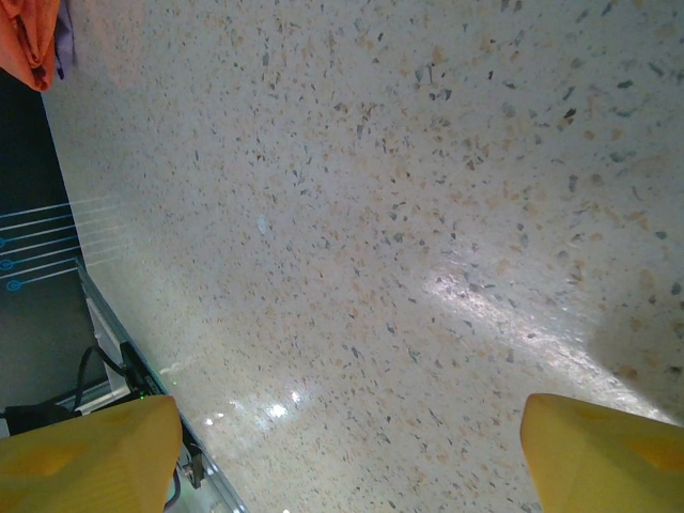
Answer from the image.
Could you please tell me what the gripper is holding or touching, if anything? The gripper isn't holding or touching anything.
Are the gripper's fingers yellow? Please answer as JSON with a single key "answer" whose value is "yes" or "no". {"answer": "yes"}
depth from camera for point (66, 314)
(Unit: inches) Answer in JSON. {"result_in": 26.7}
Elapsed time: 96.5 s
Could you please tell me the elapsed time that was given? The elapsed time given is 96.5 s.
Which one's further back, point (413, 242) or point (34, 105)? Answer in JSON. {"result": "point (34, 105)"}
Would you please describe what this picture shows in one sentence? An open gripper is over a pale, shiny, speckled surface, with orange and purple cloth in the top-left corner and a dark area with blue lines and some cables along the left side.
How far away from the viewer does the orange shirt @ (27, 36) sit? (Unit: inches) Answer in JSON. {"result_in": 12.0}
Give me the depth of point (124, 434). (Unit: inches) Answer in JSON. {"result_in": 2.9}
